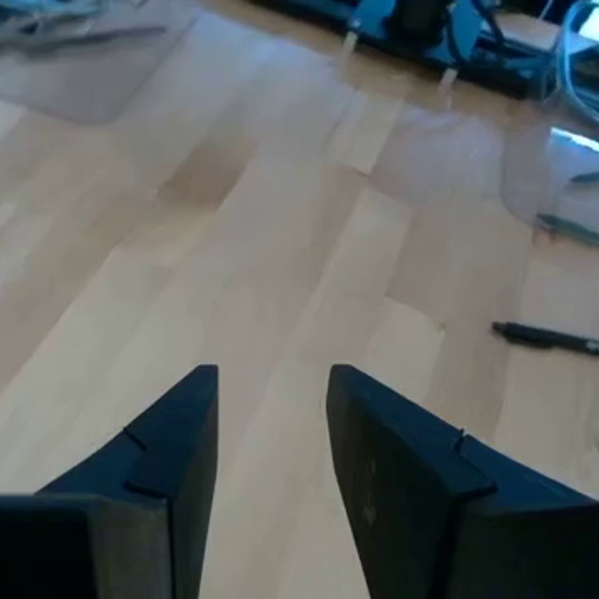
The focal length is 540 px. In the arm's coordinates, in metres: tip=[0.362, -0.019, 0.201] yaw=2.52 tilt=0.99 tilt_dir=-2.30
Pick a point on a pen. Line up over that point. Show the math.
Pen: at (528, 335)
Spot straight below the gripper: (184, 579)
Error right in the picture ≈ 0.234 m
Error up in the picture ≈ 0.157 m
Picture right, in the arm's axes = (cos(yaw), sin(yaw)) = (cos(2.52), sin(2.52)) = (-0.813, 0.582)
Picture up, in the arm's axes = (-sin(yaw), cos(yaw)) = (-0.582, -0.813)
Move = error right × picture right + error up × picture up = 0.234 × (-0.813, 0.582) + 0.157 × (-0.582, -0.813) = (-0.282, 0.009) m
Target = tip + move = (0.362, -0.019) + (-0.282, 0.009) = (0.080, -0.010) m
Length of the move = √((-0.282)² + 0.009²) = 0.282 m
Lined up before the move (within 0.02 m)? 0.282 ≥ 0.02, so no
